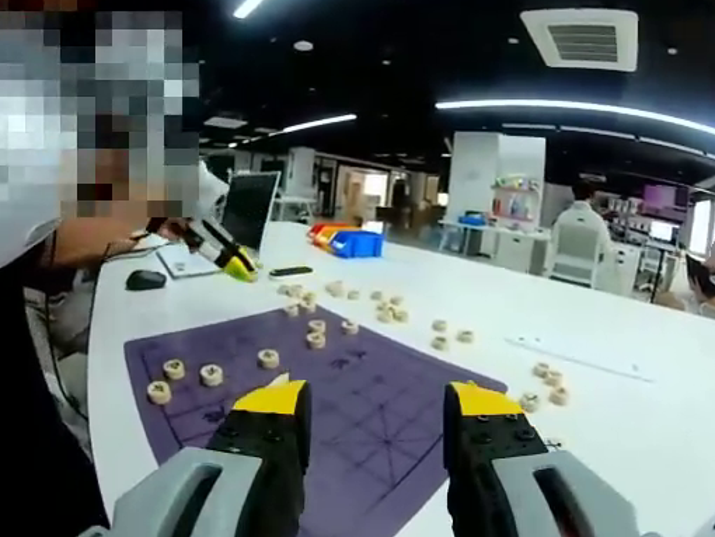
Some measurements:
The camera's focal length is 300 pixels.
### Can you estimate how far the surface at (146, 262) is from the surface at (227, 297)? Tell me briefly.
About 0.387m.

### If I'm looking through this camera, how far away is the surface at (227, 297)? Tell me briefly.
Its depth is about 0.548m.

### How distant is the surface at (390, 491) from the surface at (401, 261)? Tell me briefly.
Around 0.853m.

